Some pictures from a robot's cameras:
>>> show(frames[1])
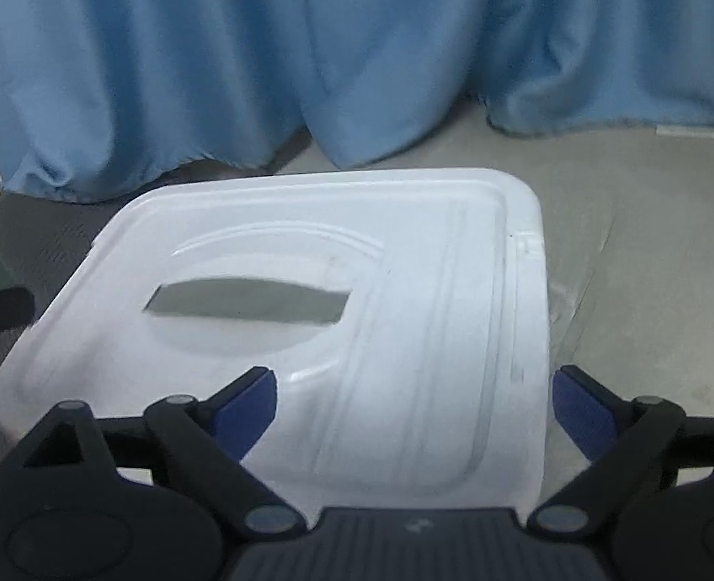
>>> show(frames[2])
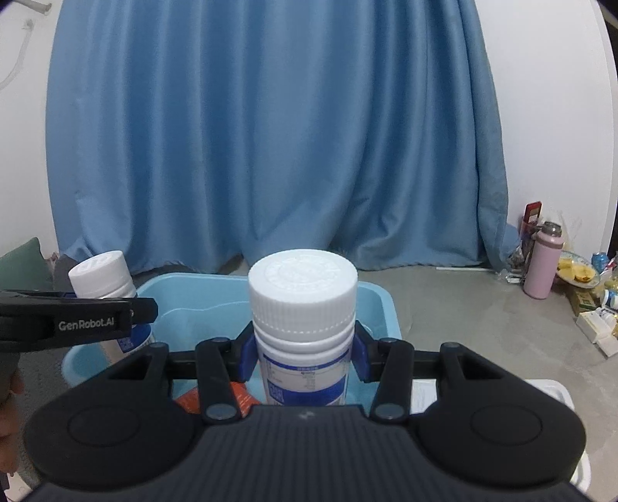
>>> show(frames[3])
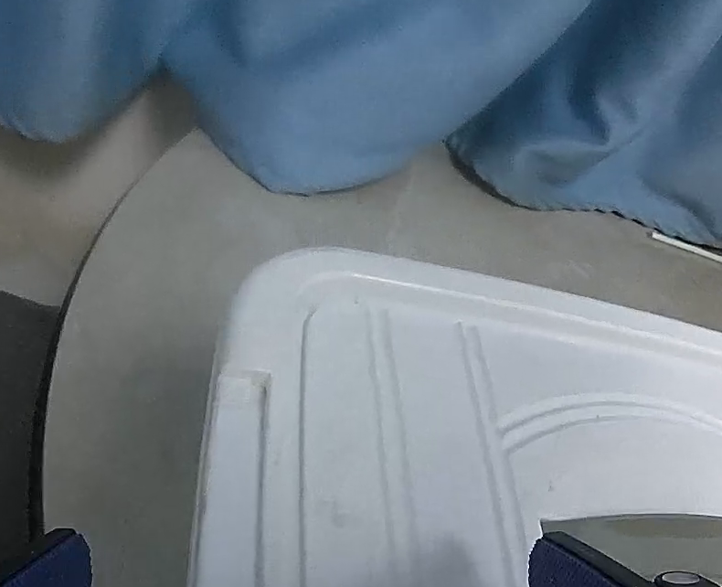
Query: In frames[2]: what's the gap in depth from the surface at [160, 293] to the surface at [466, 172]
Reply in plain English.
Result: Roughly 28.2 cm farther from the camera.
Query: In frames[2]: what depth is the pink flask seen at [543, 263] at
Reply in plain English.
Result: Maybe 52.6 cm.
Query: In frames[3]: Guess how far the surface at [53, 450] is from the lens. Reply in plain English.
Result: Approximately 34.9 cm.
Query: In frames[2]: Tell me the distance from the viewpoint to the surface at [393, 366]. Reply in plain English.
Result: Its depth is about 7.7 cm.
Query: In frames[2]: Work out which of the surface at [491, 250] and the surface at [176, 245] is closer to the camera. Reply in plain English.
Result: The surface at [491, 250], it seems.
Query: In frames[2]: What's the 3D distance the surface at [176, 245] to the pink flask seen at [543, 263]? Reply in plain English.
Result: Best guess: 107.5 cm.
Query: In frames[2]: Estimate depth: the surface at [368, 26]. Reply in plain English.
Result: Approximately 51.4 cm.
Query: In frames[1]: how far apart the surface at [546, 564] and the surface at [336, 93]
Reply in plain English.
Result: Roughly 74.5 cm in a straight line.
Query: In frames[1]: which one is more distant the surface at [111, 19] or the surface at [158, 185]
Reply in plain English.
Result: The surface at [158, 185] is further away.
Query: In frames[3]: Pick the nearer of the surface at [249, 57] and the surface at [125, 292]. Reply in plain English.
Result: The surface at [125, 292], it seems.
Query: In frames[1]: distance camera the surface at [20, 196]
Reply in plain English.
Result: Approximately 71.9 cm.
